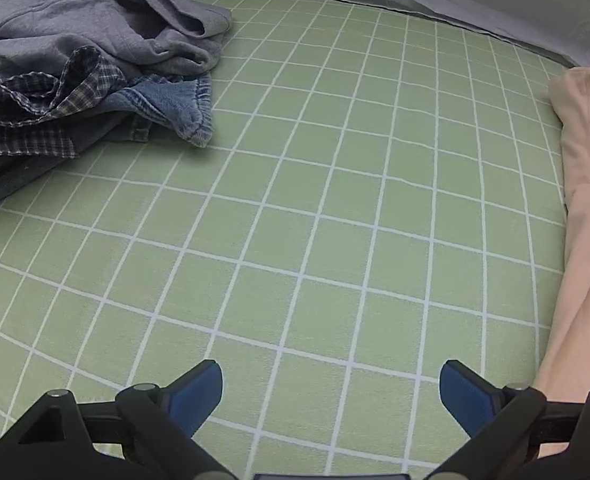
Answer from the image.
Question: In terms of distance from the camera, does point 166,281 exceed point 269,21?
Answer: no

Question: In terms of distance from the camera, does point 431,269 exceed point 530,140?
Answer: no

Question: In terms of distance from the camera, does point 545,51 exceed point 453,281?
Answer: yes

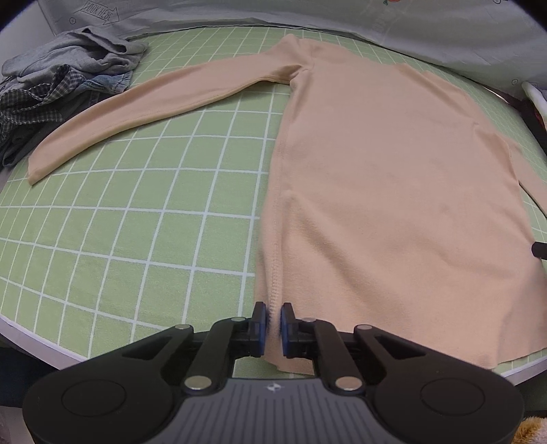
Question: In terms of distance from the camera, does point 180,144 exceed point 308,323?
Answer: yes

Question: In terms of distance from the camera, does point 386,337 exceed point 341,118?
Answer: no

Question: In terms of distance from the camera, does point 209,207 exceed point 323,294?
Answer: yes

